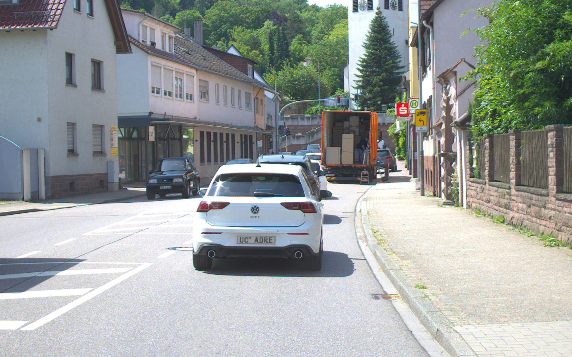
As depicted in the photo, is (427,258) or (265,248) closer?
(265,248)

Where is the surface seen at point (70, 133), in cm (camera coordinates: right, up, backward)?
(-882, 185, -4515)

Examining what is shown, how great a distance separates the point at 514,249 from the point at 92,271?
6361 mm

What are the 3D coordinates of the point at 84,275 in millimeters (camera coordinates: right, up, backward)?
(-2582, -1231, -14144)

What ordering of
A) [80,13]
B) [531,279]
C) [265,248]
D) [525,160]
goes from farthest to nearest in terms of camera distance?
[80,13] → [525,160] → [265,248] → [531,279]

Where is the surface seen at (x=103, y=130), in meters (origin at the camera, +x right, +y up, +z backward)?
(-8.14, 2.15, -49.15)

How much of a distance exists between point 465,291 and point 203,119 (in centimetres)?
5559

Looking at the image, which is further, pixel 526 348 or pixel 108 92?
pixel 108 92

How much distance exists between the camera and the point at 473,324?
9575mm

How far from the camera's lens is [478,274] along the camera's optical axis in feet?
44.8

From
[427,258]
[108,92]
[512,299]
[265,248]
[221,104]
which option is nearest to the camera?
[512,299]

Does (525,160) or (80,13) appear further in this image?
(80,13)

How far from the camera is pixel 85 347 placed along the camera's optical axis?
8.74 meters

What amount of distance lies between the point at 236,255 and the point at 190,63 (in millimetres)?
49928

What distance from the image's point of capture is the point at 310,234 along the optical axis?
14.3 metres

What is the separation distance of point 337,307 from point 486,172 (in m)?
16.2

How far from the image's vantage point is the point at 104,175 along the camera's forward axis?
49033mm

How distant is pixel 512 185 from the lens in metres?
22.0

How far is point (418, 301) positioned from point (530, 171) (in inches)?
400

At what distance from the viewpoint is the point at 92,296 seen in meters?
12.0

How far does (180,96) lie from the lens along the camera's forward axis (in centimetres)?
6149

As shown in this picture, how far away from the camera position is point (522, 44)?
2140 cm

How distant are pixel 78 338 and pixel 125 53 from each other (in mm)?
44010
